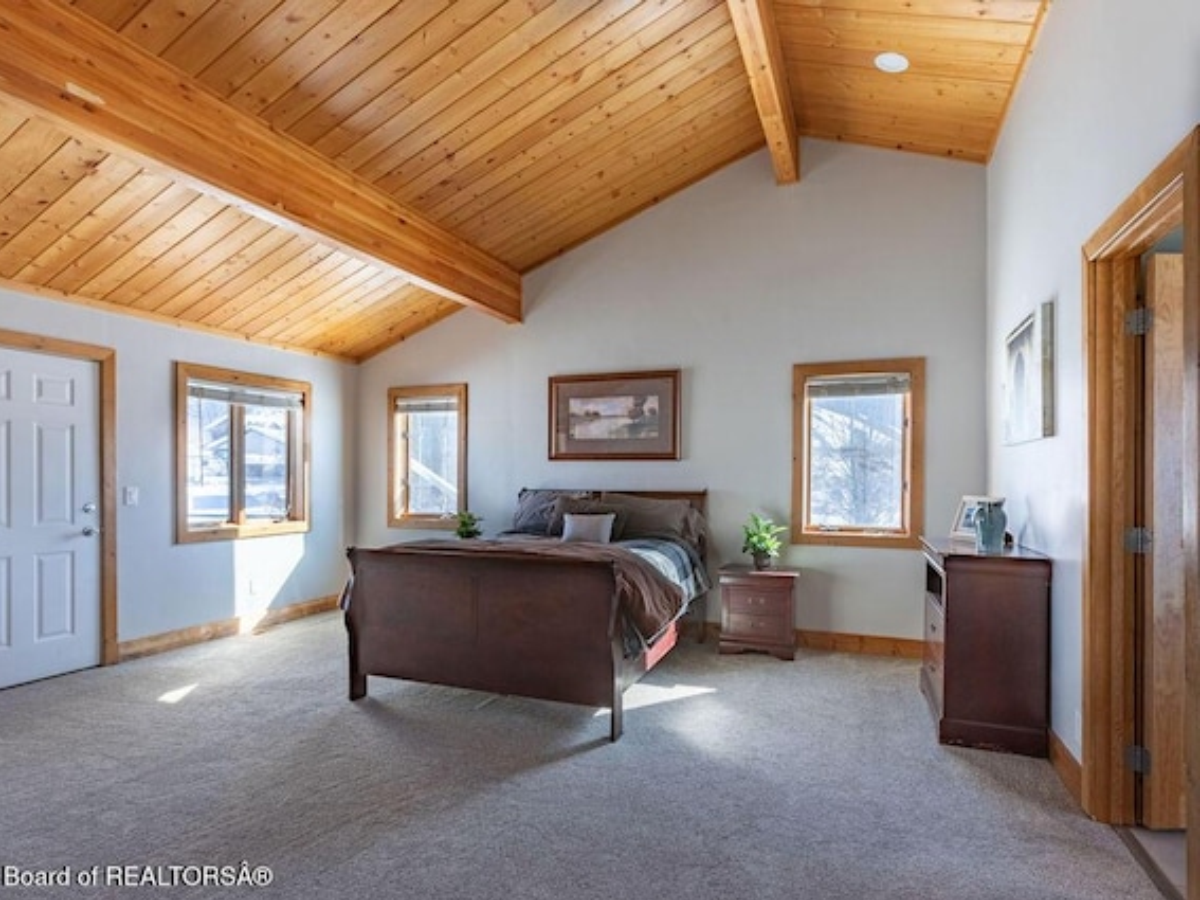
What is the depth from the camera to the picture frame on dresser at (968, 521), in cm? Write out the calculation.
Opposite edges: (978, 495), (958, 540)
Real size across the line of sight ≈ 27.5 cm
Apparent size = sqrt((978 - 958)^2 + (540 - 495)^2) = 49 px
Focal length ≈ 740 px
Depth = focal length * real size / apparent size = 740 * 27.5 / 49 = 415.3 cm
